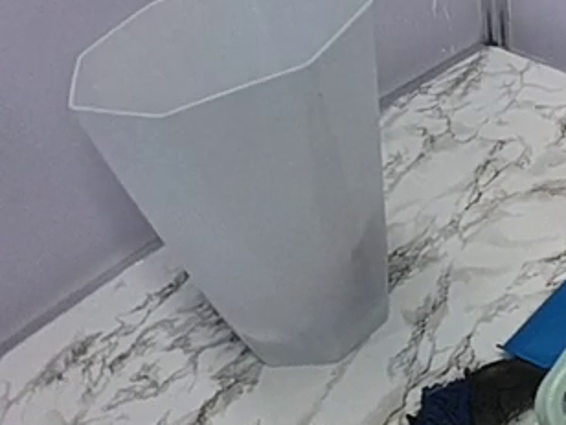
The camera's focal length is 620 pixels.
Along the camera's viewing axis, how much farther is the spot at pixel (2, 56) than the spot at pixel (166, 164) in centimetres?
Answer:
approx. 19.2cm
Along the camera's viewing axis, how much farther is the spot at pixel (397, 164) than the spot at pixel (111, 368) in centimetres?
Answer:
approx. 11.5cm
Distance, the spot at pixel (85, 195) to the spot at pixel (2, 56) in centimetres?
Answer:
approx. 18.2cm
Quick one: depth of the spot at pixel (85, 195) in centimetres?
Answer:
approx. 67.7cm
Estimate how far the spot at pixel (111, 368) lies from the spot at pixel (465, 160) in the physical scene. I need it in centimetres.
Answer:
approx. 44.9cm
